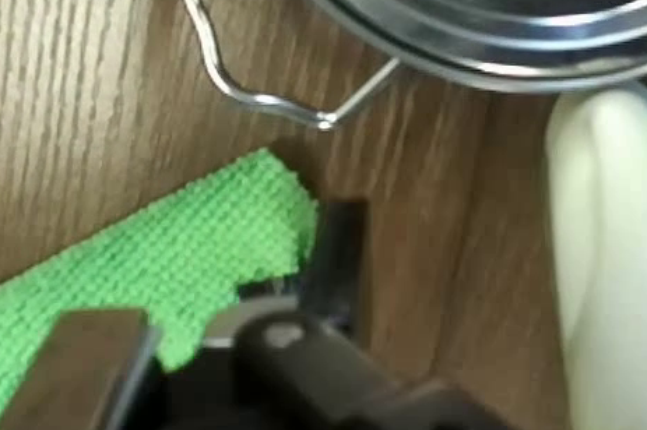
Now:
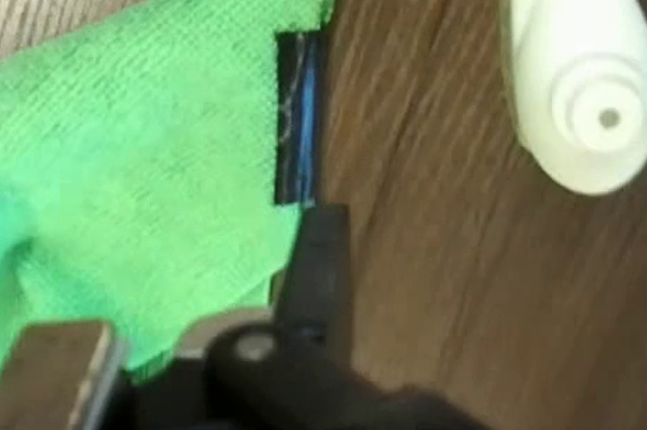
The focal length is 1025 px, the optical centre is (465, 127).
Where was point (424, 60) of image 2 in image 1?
[446, 292]
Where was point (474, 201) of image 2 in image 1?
out of view
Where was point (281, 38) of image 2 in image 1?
[244, 291]
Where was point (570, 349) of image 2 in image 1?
out of view
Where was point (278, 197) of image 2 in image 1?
out of view
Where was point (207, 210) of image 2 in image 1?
out of view
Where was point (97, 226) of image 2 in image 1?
out of view
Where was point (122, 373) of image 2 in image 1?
on the gripper
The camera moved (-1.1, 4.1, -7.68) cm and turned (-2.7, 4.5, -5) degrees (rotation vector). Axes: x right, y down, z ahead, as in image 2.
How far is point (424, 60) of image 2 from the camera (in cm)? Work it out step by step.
In image 1: (446, 292)
Lens distortion: small
Corrected for the turn = (446, 292) rotated by (2.7, -4.5, 5) degrees = (353, 238)
Shift in y = 238 − 60 = 178 px
Pixels from centre = 238 − 127 = 111 px
Depth = (focal length × move down − pixels from centre × move ahead) ÷ shift = (1025 × 4.1 − 111 × (-7.68)) ÷ 178 = (4202.5 − (-852.48)) ÷ 178 = 5054.98 ÷ 178 = 28.4 cm
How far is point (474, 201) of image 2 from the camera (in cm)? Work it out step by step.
In image 1: out of view, so can't triangulate
Depth ≈ 29.5 cm
